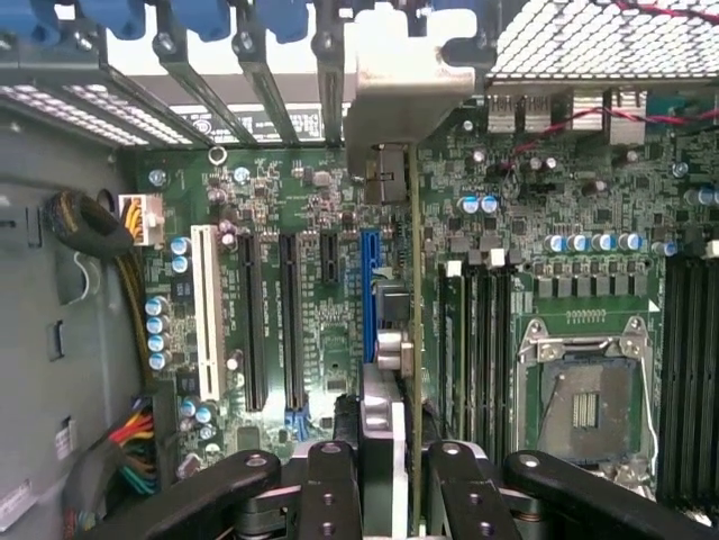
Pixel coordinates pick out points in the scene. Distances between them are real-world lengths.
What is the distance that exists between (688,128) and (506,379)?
0.516 feet

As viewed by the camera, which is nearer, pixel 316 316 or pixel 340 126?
pixel 340 126

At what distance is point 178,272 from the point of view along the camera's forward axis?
0.22 meters

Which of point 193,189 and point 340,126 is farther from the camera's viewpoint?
point 193,189

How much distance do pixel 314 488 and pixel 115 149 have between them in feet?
0.62

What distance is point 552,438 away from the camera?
0.783ft

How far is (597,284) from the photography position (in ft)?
0.75

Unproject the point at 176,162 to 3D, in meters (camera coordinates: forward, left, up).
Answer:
(0.219, 0.091, 0.056)

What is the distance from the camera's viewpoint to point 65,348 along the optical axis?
172 millimetres

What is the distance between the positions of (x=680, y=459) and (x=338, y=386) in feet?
0.64

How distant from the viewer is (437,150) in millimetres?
225

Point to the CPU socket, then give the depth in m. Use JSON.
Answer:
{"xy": [584, 393], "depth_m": 0.238}

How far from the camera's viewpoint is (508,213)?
229 millimetres

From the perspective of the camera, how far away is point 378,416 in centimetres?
11.6

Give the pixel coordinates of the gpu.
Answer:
(413, 339)

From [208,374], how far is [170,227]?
0.07 meters

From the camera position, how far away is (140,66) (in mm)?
119

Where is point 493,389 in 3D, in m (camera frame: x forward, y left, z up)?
(0.236, -0.072, -0.061)

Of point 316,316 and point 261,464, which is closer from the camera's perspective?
point 261,464

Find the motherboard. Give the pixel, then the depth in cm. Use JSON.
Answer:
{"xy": [326, 281], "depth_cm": 22.0}
